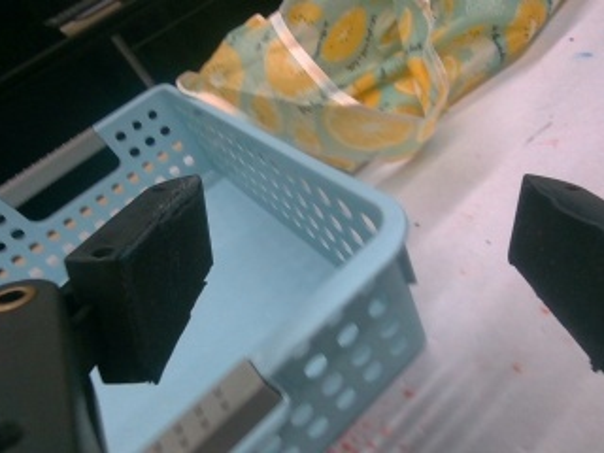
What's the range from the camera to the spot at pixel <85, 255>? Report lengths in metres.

It's about 0.073 m away.

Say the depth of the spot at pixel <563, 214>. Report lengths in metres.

0.081 m or so.

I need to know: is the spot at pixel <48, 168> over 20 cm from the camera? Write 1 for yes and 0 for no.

1

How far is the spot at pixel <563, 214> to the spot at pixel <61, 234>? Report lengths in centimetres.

It comes to 35.5 cm.

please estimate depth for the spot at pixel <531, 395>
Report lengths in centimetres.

The spot at pixel <531, 395> sits about 14.9 cm away.

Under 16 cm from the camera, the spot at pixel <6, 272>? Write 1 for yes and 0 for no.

0

